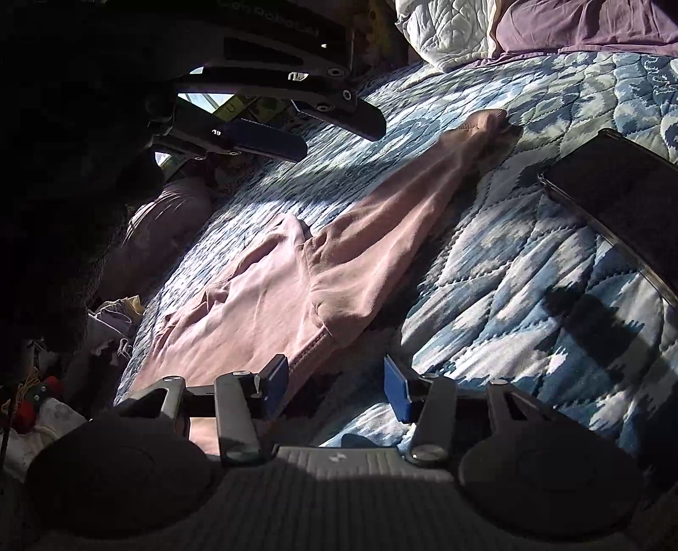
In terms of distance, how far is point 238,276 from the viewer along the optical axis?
404 mm

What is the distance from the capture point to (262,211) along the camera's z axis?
58.3cm

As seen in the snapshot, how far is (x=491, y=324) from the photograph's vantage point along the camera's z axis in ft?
0.42

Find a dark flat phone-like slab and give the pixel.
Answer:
(615, 187)

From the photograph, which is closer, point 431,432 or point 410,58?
point 431,432

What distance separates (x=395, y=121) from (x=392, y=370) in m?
0.49

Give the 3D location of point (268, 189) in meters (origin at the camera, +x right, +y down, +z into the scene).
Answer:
(-0.172, -0.254, 0.793)

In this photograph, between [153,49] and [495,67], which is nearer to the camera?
[153,49]

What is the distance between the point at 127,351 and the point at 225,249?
1.221ft

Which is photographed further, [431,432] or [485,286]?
[485,286]

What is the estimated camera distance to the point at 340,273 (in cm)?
22.7

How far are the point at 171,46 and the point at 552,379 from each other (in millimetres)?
167

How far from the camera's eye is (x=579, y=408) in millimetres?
79

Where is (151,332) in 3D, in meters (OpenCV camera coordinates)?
(-0.386, 0.098, 0.580)

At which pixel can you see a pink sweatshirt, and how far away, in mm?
(271, 305), 281 mm

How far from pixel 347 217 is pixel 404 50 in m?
1.38

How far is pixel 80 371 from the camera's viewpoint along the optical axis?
546mm

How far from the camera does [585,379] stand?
8.3 cm

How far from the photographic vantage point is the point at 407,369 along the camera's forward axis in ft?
0.35
